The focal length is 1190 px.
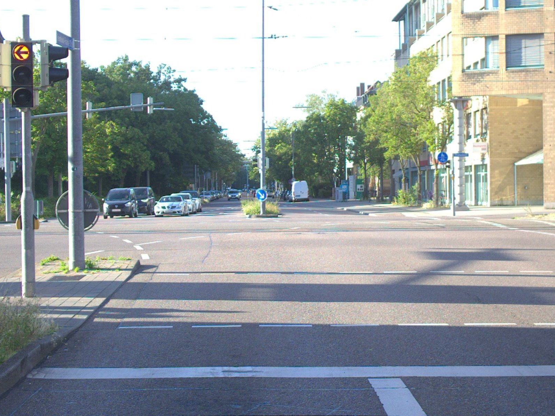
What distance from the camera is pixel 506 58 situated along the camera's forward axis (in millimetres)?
70744

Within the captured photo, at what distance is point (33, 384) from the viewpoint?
9.00 meters

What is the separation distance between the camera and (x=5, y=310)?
1063cm

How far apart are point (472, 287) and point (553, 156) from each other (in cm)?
5534

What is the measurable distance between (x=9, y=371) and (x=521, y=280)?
32.8 feet

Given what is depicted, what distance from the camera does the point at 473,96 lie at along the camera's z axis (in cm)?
7172

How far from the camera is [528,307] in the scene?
1378 centimetres

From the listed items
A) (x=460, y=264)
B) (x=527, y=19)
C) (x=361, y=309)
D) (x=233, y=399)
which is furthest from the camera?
(x=527, y=19)

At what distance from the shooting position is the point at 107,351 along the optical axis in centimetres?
1069

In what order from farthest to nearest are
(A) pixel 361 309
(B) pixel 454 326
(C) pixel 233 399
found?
(A) pixel 361 309 → (B) pixel 454 326 → (C) pixel 233 399

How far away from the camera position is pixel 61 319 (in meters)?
11.6

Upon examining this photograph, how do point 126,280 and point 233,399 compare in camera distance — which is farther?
point 126,280

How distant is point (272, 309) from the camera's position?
44.6 feet

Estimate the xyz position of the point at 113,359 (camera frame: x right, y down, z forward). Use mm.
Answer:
(-1398, 1285, 10149)

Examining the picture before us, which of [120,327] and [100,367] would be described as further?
[120,327]

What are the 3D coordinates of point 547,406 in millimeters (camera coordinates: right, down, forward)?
(1838, 1340, 8074)

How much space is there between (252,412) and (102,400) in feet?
3.73

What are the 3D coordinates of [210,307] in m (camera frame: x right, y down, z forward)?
(-0.78, 1.15, 13.87)

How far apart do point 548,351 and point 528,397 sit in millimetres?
2277

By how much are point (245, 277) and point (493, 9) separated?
184ft

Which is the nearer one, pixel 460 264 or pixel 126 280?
pixel 126 280

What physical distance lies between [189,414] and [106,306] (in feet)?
20.7

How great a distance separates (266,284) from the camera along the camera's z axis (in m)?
16.6
